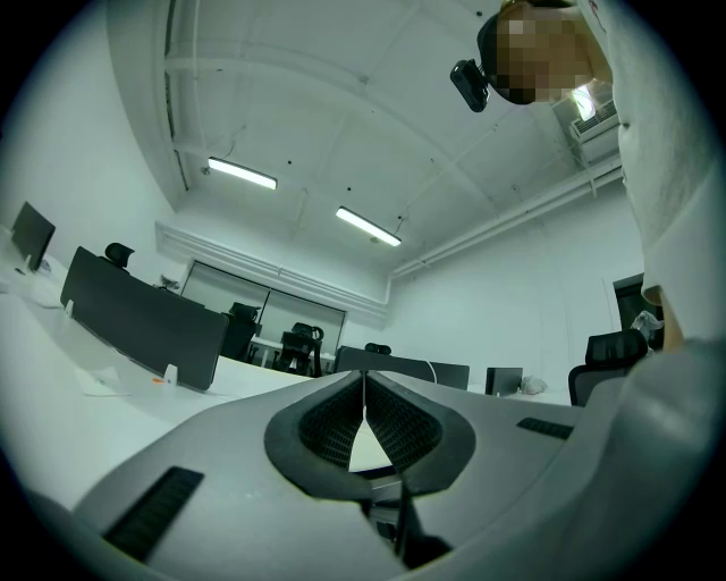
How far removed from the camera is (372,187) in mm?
2758

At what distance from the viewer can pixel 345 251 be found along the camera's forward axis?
14.273 ft

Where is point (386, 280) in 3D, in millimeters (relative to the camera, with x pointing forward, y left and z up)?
(4758, -658, 218)

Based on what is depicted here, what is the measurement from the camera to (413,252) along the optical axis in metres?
4.123

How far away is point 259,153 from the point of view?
229.5 cm

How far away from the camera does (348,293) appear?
367.2 centimetres

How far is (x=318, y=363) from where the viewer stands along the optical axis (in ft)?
6.617

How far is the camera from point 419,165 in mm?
2191

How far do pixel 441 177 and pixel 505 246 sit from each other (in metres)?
1.542

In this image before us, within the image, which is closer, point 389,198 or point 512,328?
point 512,328

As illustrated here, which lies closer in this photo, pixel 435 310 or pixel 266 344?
pixel 266 344

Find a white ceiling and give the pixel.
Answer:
(340,102)

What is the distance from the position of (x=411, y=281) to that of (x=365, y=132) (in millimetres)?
3264

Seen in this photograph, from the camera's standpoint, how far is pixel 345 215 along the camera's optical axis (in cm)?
262.9

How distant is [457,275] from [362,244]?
234.2cm

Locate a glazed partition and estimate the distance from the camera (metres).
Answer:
[267,305], 3.525 metres

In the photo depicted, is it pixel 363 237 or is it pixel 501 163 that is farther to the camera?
pixel 363 237

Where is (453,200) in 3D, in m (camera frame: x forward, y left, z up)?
(2.588, -1.570, 1.537)

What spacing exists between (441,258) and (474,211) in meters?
1.188
